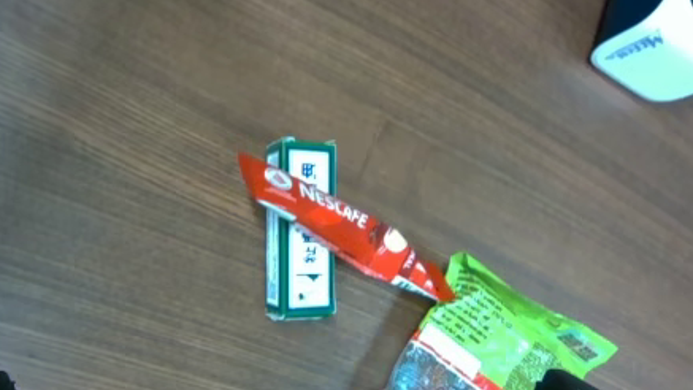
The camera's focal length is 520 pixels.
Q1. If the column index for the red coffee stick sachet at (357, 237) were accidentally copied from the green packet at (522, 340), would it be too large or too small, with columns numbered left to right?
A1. too large

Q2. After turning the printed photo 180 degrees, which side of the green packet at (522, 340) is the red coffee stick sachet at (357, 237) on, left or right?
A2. right

